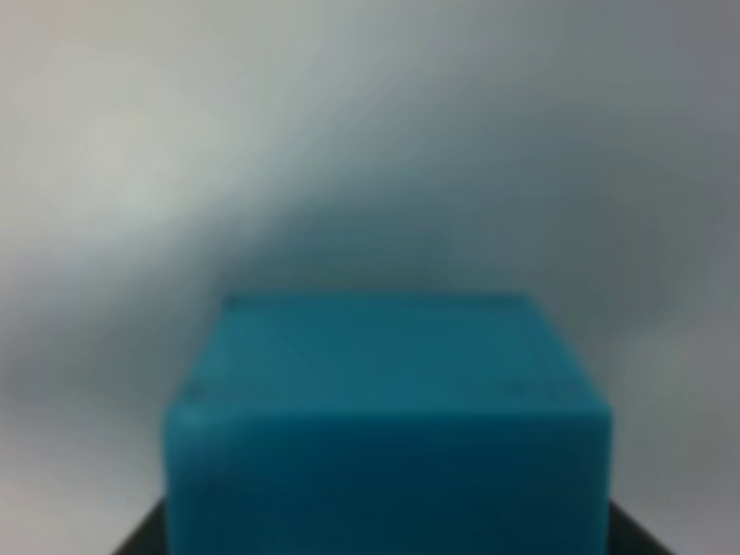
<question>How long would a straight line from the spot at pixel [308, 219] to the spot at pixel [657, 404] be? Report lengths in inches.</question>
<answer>About 2.4 inches</answer>
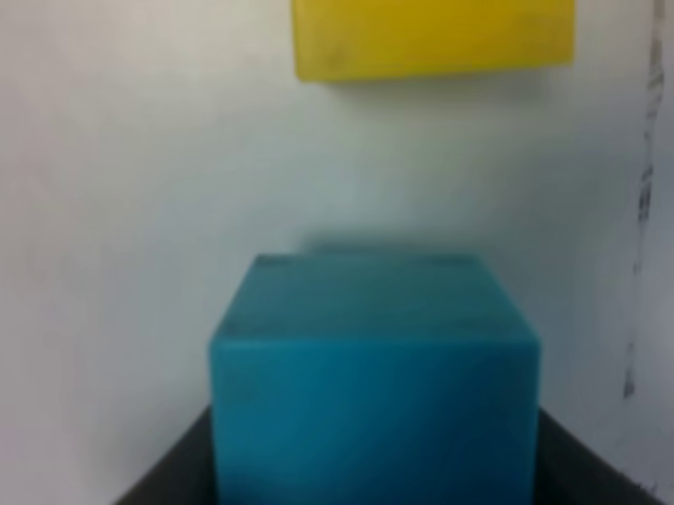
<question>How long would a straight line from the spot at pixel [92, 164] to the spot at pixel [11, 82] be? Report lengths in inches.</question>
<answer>About 0.8 inches</answer>
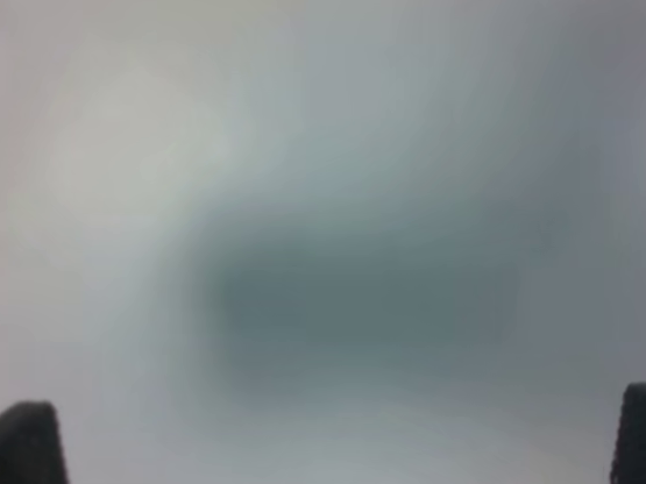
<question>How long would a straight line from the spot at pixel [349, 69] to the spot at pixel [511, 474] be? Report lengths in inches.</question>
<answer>About 3.9 inches</answer>
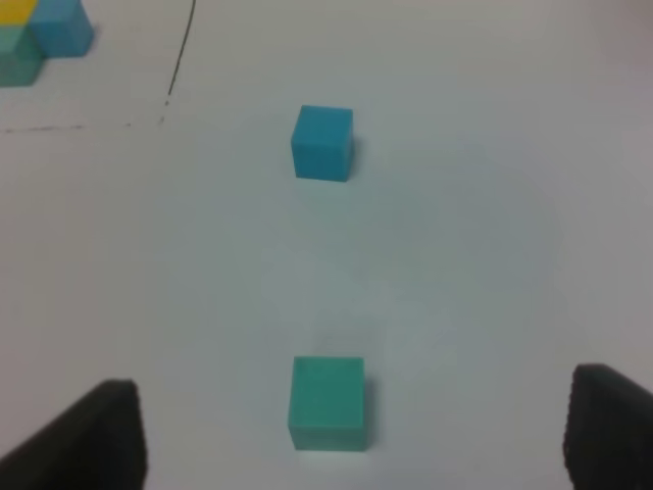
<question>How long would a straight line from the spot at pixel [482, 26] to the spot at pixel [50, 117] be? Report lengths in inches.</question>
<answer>About 15.0 inches</answer>
